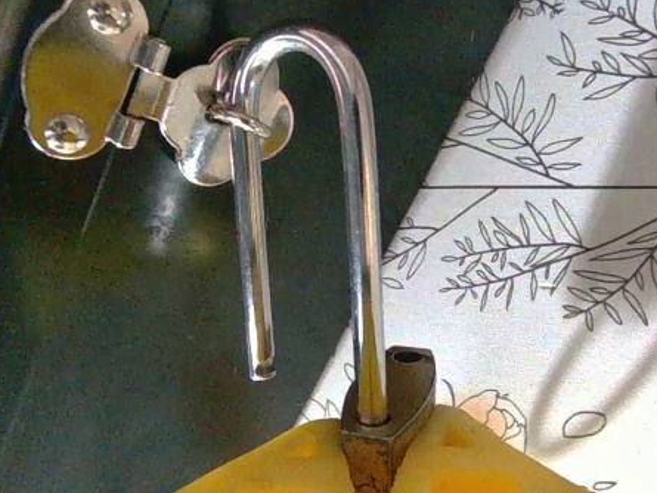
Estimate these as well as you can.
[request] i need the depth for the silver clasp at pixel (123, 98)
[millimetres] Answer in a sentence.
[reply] The silver clasp at pixel (123, 98) appears at a camera distance of 78mm.
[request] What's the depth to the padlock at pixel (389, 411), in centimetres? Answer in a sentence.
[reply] The camera is separated from the padlock at pixel (389, 411) by 8.6cm.
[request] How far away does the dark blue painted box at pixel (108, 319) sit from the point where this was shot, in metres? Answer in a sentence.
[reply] The dark blue painted box at pixel (108, 319) appears at a camera distance of 0.097m.
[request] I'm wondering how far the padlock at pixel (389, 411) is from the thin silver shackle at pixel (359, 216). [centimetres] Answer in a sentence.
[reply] As the crow flies, the thin silver shackle at pixel (359, 216) to the padlock at pixel (389, 411) is 3.0cm.
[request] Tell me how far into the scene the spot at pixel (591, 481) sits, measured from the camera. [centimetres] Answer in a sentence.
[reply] The estimated depth of the spot at pixel (591, 481) from the camera is 9.9cm.
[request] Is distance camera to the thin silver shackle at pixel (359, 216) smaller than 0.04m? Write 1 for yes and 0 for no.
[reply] 0
